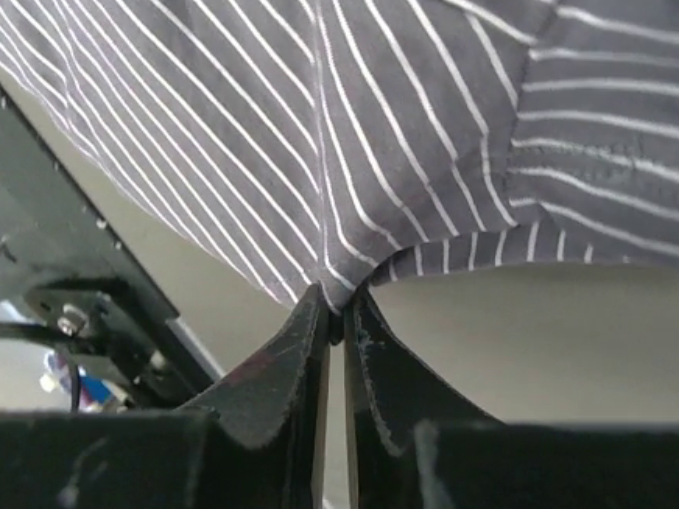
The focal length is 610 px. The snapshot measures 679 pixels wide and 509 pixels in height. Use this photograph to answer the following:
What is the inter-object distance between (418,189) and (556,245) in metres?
0.03

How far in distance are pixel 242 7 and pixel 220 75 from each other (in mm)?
18

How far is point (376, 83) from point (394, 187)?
0.02 metres

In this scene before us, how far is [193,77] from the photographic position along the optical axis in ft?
0.44

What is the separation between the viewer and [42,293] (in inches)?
10.64

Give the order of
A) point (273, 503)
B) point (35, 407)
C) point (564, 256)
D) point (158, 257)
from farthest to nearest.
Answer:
point (35, 407), point (158, 257), point (564, 256), point (273, 503)

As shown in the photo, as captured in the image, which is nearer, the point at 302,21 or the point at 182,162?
the point at 302,21

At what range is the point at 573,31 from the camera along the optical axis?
3.40 inches

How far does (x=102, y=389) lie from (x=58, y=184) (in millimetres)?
158

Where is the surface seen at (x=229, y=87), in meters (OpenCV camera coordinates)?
(-0.024, -0.037, 0.132)

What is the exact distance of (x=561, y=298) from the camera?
0.14 m

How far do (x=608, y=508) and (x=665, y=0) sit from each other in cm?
7.2

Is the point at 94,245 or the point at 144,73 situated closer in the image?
the point at 144,73

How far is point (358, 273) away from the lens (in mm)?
130

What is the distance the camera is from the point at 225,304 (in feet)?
0.72

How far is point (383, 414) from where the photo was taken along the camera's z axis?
0.245 feet

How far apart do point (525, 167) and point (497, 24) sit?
27 mm

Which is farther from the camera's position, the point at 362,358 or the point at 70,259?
the point at 70,259

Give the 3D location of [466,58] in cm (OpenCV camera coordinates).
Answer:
(2.1, -3.2, 9.7)

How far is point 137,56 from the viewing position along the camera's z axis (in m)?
0.14

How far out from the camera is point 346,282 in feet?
0.43

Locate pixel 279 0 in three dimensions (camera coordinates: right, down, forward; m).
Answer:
(-0.011, -0.048, 0.112)

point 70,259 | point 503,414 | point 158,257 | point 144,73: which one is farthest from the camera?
point 70,259
